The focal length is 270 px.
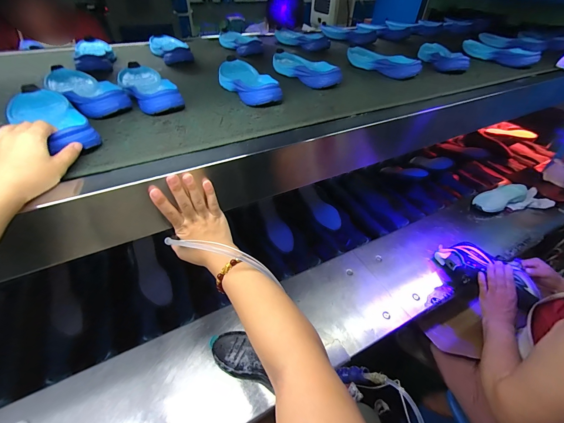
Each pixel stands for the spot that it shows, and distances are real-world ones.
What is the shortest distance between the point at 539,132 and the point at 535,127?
0.03 metres

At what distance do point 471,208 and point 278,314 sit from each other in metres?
1.01

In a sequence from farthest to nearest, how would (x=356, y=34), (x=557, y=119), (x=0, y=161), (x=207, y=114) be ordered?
1. (x=557, y=119)
2. (x=356, y=34)
3. (x=207, y=114)
4. (x=0, y=161)

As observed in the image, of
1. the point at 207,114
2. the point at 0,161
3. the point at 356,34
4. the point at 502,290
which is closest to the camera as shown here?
the point at 0,161

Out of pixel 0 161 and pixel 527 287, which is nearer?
pixel 0 161

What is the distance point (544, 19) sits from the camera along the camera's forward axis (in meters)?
1.08

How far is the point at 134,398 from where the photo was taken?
522 mm

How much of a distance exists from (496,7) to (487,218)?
987 millimetres

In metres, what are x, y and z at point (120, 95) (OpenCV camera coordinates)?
(-0.293, -0.210, 0.491)

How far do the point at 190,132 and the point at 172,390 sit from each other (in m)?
0.50

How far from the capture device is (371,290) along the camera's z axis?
2.394 feet

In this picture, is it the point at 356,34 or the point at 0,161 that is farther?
the point at 356,34

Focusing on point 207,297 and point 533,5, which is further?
point 533,5

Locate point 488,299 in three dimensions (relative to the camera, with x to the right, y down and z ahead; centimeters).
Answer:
(50.3, 21.5, 65.9)

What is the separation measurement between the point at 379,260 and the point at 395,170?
0.56 meters

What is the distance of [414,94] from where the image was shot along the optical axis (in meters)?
0.61

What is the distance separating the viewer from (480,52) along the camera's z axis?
0.90 metres

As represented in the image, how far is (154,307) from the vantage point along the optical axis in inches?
28.57

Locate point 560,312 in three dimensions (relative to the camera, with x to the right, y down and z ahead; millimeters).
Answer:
(498, 181, 484)

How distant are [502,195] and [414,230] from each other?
1.265ft

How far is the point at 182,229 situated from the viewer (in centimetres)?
39.9

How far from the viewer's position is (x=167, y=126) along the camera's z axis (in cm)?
47.7

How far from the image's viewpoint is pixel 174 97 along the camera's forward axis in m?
0.50
